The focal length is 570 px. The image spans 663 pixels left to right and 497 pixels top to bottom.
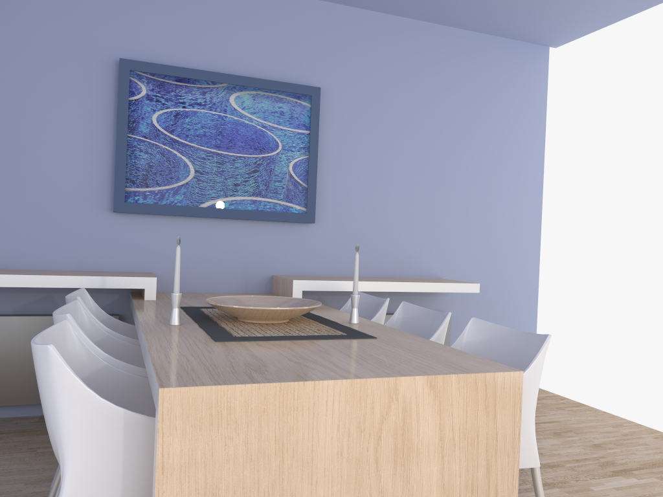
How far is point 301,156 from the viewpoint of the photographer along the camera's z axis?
3.77 metres

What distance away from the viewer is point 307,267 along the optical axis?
12.7ft

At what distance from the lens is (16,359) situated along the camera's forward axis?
3.19 metres

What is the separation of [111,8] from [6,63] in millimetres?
673

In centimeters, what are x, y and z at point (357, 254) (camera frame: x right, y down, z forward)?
(11, 2, 251)

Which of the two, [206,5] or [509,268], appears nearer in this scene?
[206,5]

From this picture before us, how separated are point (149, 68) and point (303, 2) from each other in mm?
1139

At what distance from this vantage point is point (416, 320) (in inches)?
109

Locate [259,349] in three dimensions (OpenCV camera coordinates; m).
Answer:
(-0.23, 0.32, 1.80)

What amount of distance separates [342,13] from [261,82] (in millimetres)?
797

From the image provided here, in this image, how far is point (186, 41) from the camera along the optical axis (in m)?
3.56

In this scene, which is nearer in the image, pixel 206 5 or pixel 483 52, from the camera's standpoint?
pixel 206 5

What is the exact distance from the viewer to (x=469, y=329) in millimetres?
2276

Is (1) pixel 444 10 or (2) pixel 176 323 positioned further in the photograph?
(1) pixel 444 10

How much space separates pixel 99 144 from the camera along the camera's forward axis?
339cm

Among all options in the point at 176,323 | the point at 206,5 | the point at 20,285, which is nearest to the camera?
the point at 176,323

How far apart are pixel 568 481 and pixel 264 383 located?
197 cm

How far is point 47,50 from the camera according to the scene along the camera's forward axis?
329 cm

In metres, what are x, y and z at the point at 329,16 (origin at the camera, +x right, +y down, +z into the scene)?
(-0.02, -1.57, 3.89)

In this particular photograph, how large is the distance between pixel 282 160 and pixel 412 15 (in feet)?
4.71

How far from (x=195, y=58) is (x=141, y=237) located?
117 cm

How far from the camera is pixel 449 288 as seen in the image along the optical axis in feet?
12.3

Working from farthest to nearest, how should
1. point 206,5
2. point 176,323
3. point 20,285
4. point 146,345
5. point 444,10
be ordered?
point 444,10 > point 206,5 > point 20,285 > point 176,323 > point 146,345
